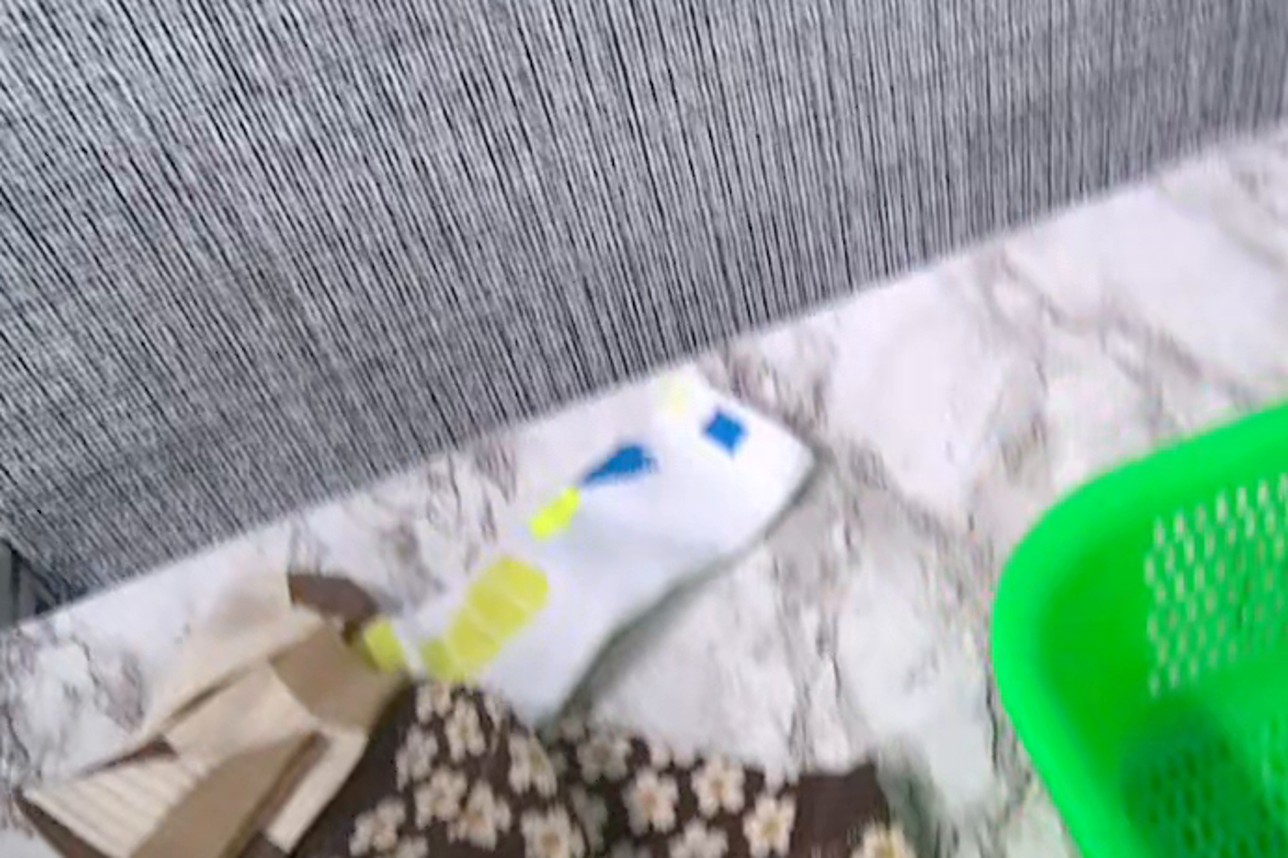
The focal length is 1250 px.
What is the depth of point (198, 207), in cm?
54.4
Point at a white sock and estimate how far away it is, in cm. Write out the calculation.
Position in the image: (695, 484)
Edge pixels: (447, 681), (764, 419)
Size in the image = sqrt((764 - 447)^2 + (681 - 419)^2) = 411 px
Real size ≈ 17.2 cm
Depth = focal length * real size / size in the image = 1250 * 17.2 / 411 = 52.3 cm
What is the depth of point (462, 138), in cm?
56.6
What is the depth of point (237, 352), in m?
0.592
